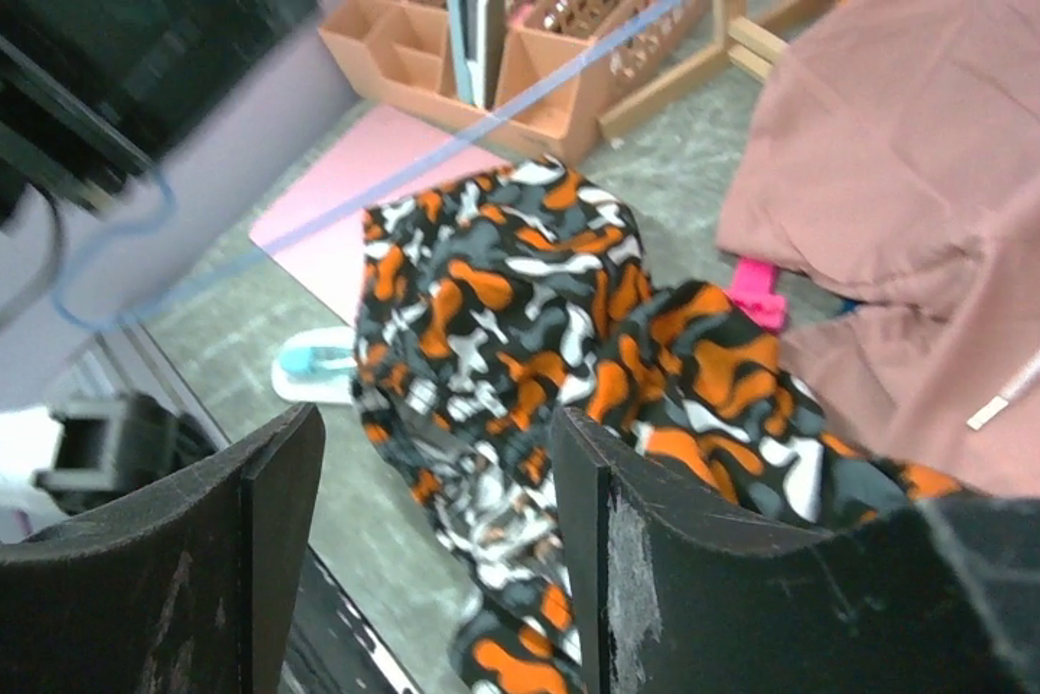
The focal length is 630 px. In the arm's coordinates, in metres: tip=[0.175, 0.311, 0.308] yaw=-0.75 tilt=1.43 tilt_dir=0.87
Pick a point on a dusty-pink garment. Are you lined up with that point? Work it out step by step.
Dusty-pink garment: at (893, 198)
Going straight down, the gripper lands at: (620, 613)
Gap right in the image ≈ 0.210 m
Gap up in the image ≈ 0.225 m
Image right, in the arm's axes = (cos(yaw), sin(yaw)) = (cos(-0.75), sin(-0.75)) = (0.732, -0.682)
Image up, in the arm's axes = (-sin(yaw), cos(yaw)) = (0.682, 0.732)
Move = gap right * image right + gap up * image up = 0.210 * (0.732, -0.682) + 0.225 * (0.682, 0.732) = (0.307, 0.021) m
Goal = tip + move = (0.175, 0.311) + (0.307, 0.021) = (0.482, 0.332) m
Length of the move = sqrt(0.307^2 + 0.021^2) = 0.308 m
Lined up (within 0.02 m)? 0.308 >= 0.02, so no
